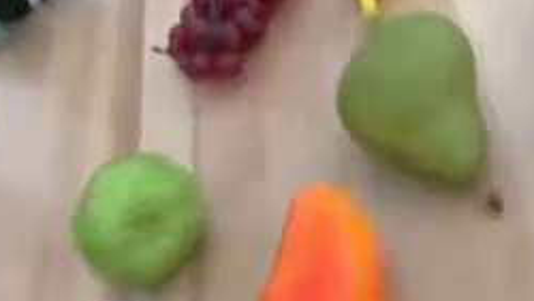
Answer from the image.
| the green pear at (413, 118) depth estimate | 35.0 centimetres. |
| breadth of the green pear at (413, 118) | 7.3 centimetres. |
